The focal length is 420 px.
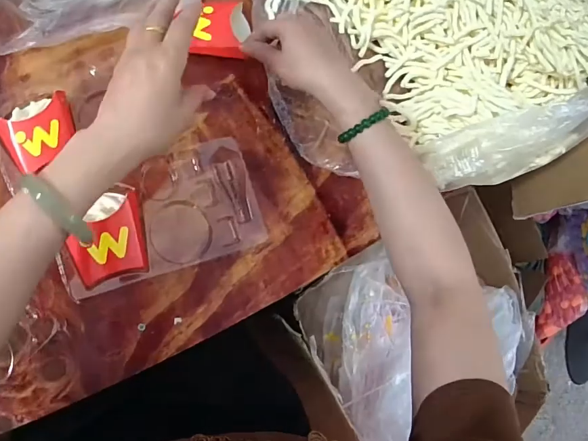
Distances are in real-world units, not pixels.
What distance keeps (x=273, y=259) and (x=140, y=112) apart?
21.4 cm

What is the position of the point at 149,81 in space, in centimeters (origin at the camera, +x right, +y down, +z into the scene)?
(-9.7, -9.9, 26.6)

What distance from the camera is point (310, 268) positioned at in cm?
43.7

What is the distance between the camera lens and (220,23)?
1.368 ft

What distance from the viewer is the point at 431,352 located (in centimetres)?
31.6

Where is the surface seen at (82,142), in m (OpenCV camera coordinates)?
(-0.145, -0.057, 0.261)

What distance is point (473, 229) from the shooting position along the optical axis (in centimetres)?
80.3

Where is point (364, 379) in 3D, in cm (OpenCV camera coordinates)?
(13.9, 28.0, 71.0)

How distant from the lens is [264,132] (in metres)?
0.44

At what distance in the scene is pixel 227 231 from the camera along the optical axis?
397mm

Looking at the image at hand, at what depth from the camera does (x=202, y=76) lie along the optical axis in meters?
0.44

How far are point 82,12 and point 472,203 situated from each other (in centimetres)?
74.1

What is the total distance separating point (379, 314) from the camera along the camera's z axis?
2.394 ft

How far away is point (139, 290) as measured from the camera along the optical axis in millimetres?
373
